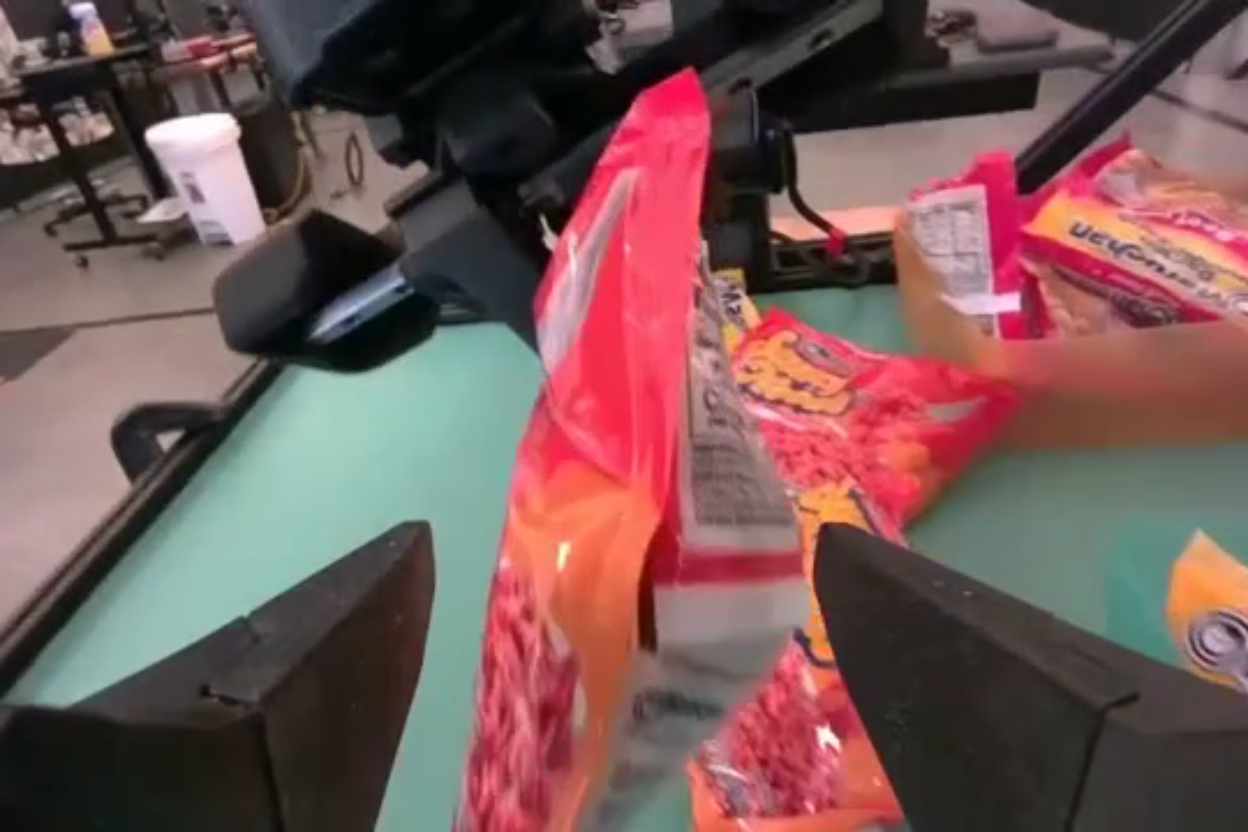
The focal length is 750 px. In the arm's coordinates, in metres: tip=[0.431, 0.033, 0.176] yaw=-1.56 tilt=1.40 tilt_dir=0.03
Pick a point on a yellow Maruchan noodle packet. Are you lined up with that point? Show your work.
Yellow Maruchan noodle packet: pixel (1228, 615)
Where the gripper would land if lowered vertically: (627, 554)
Offset right in the image ≈ 0.147 m
Offset up in the image ≈ 0.051 m (measured parallel to the ground, though from here the point appears below the landing spot)
Image right, in the arm's axes = (cos(yaw), sin(yaw)) = (cos(-1.56), sin(-1.56)) = (0.011, -1.000)
Image up, in the arm's axes = (-sin(yaw), cos(yaw)) = (1.000, 0.011)
Move = offset right × image right + offset up × image up = 0.147 × (0.011, -1.000) + 0.051 × (1.000, 0.011) = (0.053, -0.146) m
Goal = tip + move = (0.431, 0.033) + (0.053, -0.146) = (0.484, -0.113) m
Length of the move = √(0.053² + (-0.146)²) = 0.155 m
Lined up (within 0.02 m)? 0.155 ≥ 0.02, so no
